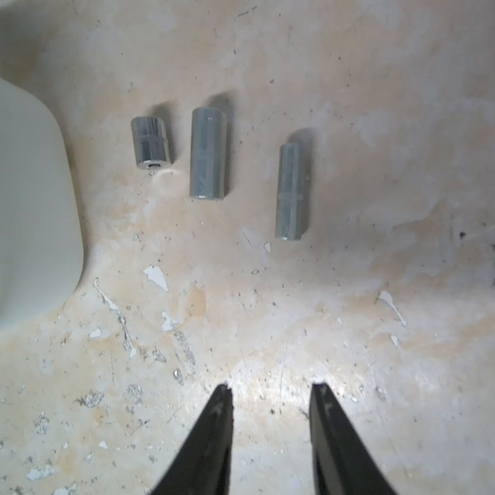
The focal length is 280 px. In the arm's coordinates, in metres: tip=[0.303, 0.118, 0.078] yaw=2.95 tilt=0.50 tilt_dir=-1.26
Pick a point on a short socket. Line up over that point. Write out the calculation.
Short socket: pixel (150, 140)
Where the gripper would land: (293, 331)
Error right in the image ≈ -0.081 m
Error up in the image ≈ 0.104 m
Image right, in the arm's axes = (cos(yaw), sin(yaw)) = (cos(2.95), sin(2.95)) = (-0.982, 0.190)
Image up, in the arm's axes = (-sin(yaw), cos(yaw)) = (-0.190, -0.982)
Move = error right * image right + error up * image up = -0.081 * (-0.982, 0.190) + 0.104 * (-0.190, -0.982) = (0.060, -0.118) m
Goal = tip + move = (0.303, 0.118) + (0.060, -0.118) = (0.363, 0.000) m
Length of the move = sqrt(0.060^2 + (-0.118)^2) = 0.132 m
Already lined up (within 0.02 m)? 0.132 >= 0.02, so no
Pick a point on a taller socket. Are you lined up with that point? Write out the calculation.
Taller socket: pixel (208, 126)
Where the gripper would land: (293, 331)
Error right in the image ≈ -0.044 m
Error up in the image ≈ 0.109 m
Image right, in the arm's axes = (cos(yaw), sin(yaw)) = (cos(2.95), sin(2.95)) = (-0.982, 0.190)
Image up, in the arm's axes = (-sin(yaw), cos(yaw)) = (-0.190, -0.982)
Move = error right * image right + error up * image up = -0.044 * (-0.982, 0.190) + 0.109 * (-0.190, -0.982) = (0.022, -0.115) m
Goal = tip + move = (0.303, 0.118) + (0.022, -0.115) = (0.325, 0.003) m
Length of the move = sqrt(0.022^2 + (-0.115)^2) = 0.117 m
Lined up (within 0.02 m)? 0.117 >= 0.02, so no
